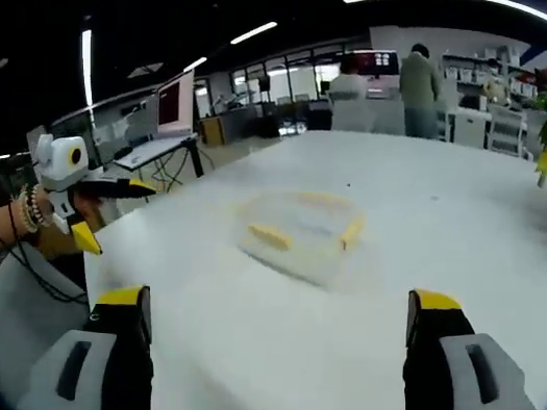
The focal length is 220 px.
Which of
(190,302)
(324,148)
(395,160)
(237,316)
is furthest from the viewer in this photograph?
(324,148)

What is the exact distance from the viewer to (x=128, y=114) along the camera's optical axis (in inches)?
182.17

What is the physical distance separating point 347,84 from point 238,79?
464.9 centimetres

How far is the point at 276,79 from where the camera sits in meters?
5.23

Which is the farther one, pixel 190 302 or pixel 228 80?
pixel 228 80

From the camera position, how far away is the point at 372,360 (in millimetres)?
165

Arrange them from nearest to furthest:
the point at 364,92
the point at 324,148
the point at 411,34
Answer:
the point at 324,148
the point at 364,92
the point at 411,34

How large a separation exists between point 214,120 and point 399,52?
15.814 feet

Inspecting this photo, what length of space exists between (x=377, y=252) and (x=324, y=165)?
0.40m

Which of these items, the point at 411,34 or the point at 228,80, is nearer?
the point at 411,34

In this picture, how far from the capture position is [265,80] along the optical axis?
468.0cm

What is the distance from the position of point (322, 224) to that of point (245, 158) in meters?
0.57

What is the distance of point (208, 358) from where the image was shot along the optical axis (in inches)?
7.74

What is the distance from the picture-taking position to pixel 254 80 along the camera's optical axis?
5.46 meters

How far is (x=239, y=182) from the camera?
25.58 inches

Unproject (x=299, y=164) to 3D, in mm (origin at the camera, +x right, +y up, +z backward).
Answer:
(84, 129, -702)

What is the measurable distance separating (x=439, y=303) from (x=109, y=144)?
6.37 metres

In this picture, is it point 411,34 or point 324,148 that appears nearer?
point 324,148

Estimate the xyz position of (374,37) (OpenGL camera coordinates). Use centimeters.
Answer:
(252.9, 414.4, -390.0)

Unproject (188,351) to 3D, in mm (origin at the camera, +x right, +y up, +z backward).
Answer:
(-100, -174, -205)

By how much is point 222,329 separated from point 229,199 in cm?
36.6

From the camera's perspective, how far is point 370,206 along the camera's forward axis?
1.357 feet

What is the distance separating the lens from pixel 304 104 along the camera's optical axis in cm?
471.4
